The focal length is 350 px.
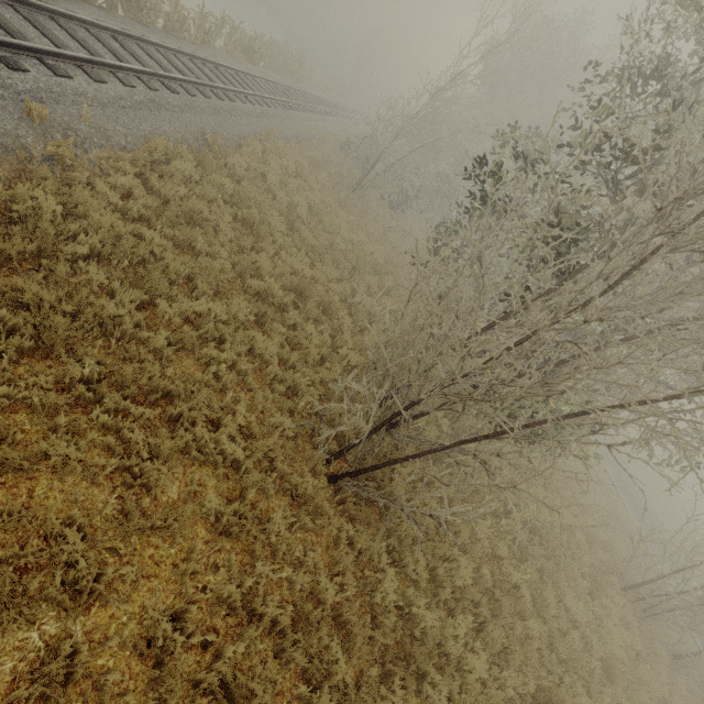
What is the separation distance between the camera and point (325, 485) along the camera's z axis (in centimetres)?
657

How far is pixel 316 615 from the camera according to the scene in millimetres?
4859

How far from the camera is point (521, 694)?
668 cm

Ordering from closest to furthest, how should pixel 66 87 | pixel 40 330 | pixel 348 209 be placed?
pixel 40 330, pixel 66 87, pixel 348 209

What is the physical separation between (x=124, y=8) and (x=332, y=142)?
43.3 ft

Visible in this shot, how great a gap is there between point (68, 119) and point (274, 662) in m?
9.97

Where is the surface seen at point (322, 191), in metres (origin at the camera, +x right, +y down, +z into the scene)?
(-1.40, -7.67, 16.86)

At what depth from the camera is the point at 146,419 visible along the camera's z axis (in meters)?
5.09

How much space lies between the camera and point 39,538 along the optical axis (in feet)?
11.9

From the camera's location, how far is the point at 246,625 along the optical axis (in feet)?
13.9

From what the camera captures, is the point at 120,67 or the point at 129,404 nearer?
the point at 129,404

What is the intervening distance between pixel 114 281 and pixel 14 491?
357 centimetres

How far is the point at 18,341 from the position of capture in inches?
177

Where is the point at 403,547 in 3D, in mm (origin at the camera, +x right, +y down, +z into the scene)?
(954, 3640, 6562)

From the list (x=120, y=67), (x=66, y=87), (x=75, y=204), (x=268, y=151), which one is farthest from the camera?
(x=268, y=151)

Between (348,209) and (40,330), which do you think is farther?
(348,209)

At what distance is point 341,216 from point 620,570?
17828mm

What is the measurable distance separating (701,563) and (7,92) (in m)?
20.6

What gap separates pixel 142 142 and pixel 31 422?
23.9ft

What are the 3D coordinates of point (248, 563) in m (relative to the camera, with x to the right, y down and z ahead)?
(-1.44, 2.93, 4.88)

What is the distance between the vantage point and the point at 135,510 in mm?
4129

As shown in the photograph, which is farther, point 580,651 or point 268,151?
point 268,151

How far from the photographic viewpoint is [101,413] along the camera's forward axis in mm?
4613
